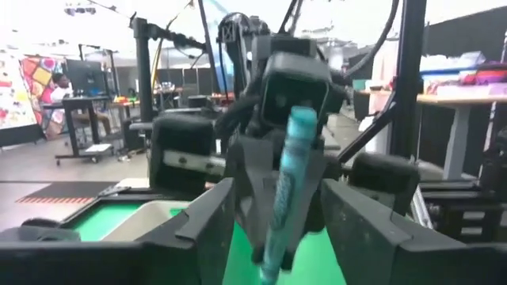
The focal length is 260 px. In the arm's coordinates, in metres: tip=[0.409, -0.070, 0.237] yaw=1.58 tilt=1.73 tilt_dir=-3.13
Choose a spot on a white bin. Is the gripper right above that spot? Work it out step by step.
White bin: at (152, 214)
Going straight down, the gripper lands at: (278, 247)
Error right in the image ≈ -0.198 m
Error up in the image ≈ 0.321 m
Image right, in the arm's axes = (cos(yaw), sin(yaw)) = (cos(1.58), sin(1.58)) = (-0.009, 1.000)
Image up, in the arm's axes = (-sin(yaw), cos(yaw)) = (-1.000, -0.009)
Move = error right × image right + error up × image up = -0.198 × (-0.009, 1.000) + 0.321 × (-1.000, -0.009) = (-0.319, -0.201) m
New position = tip + move = (0.409, -0.070) + (-0.319, -0.201) = (0.090, -0.271) m
Distance to move = √((-0.319)² + (-0.201)²) = 0.377 m
Lined up (within 0.02 m)? 0.377 ≥ 0.02, so no
